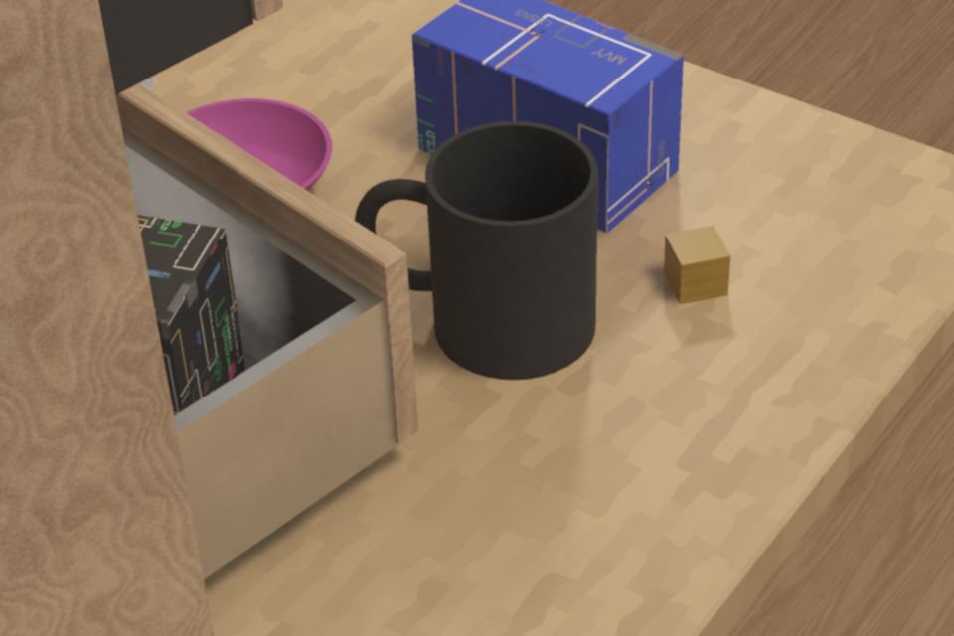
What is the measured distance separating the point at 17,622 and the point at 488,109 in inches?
15.94

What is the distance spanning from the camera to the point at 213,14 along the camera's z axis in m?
0.668

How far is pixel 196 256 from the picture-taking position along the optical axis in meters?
0.825

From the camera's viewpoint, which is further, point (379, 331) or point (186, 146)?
point (186, 146)

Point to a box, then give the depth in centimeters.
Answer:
(555, 88), 96.7 centimeters

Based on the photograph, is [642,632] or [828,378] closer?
[642,632]

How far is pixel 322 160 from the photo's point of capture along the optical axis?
102.4cm

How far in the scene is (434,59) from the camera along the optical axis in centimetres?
100.8

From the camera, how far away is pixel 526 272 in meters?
0.876

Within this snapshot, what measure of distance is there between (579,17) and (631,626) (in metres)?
0.349

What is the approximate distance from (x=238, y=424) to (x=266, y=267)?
9.9 cm

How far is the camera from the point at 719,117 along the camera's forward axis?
3.513 feet

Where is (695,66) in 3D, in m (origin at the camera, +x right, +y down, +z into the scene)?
(0.122, -0.141, 1.109)

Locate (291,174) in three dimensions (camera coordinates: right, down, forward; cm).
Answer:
(-9.7, -7.5, 103.7)

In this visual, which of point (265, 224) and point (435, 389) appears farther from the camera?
point (435, 389)

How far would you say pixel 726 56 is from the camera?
2.776m

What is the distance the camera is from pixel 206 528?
79.7 cm

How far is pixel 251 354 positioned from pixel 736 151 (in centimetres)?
29.7
